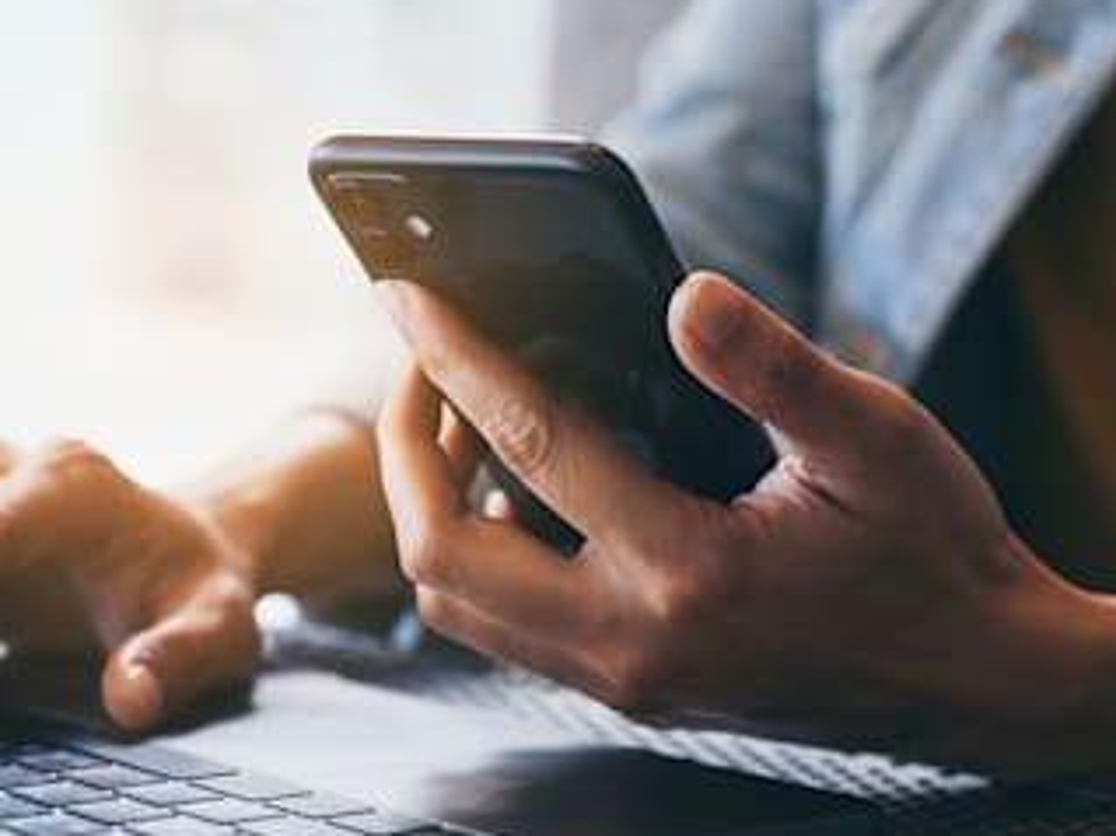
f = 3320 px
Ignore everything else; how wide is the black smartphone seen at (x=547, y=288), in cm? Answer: about 6.8 centimetres
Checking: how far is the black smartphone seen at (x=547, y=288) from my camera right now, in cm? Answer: about 70.7 centimetres
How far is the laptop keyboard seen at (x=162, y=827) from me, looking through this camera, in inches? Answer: about 25.3 inches
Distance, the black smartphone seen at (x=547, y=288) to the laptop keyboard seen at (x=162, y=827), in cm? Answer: about 14.6 centimetres
